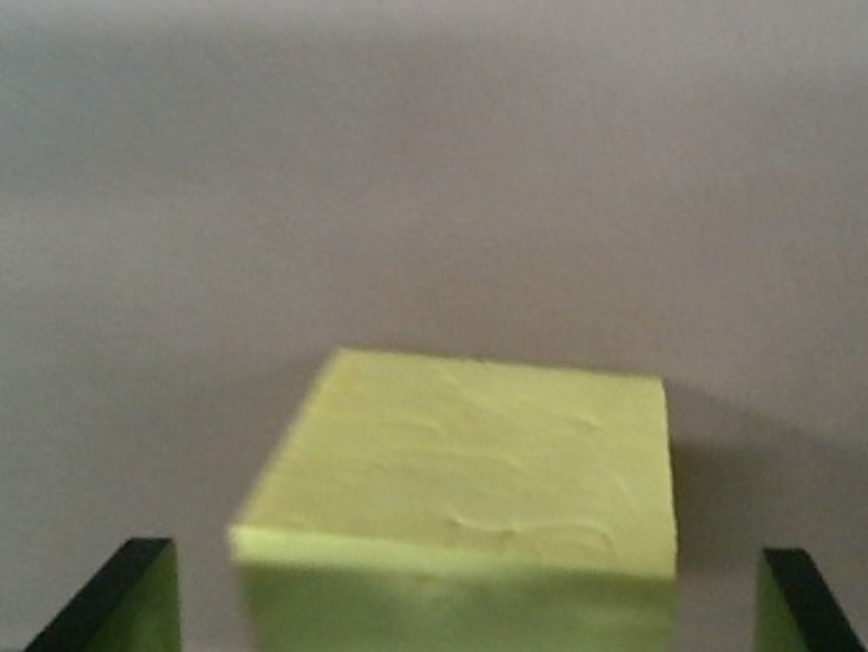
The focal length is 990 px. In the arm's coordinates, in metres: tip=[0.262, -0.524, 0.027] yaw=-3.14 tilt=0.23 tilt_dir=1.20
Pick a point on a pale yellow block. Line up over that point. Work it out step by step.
Pale yellow block: pixel (453, 544)
Going straight down, the gripper lands at: (469, 598)
Error right in the image ≈ 0.002 m
Error up in the image ≈ 0.025 m
Image right, in the arm's axes = (cos(yaw), sin(yaw)) = (cos(-3.14), sin(-3.14)) = (-1.000, -0.002)
Image up, in the arm's axes = (-sin(yaw), cos(yaw)) = (0.002, -1.000)
Move = error right × image right + error up × image up = 0.002 × (-1.000, -0.002) + 0.025 × (0.002, -1.000) = (-0.002, -0.025) m
Goal = tip + move = (0.262, -0.524) + (-0.002, -0.025) = (0.260, -0.549) m
Length of the move = √((-0.002)² + (-0.025)²) = 0.025 m
Lined up before moving (within 0.02 m)? 0.025 ≥ 0.02, so no
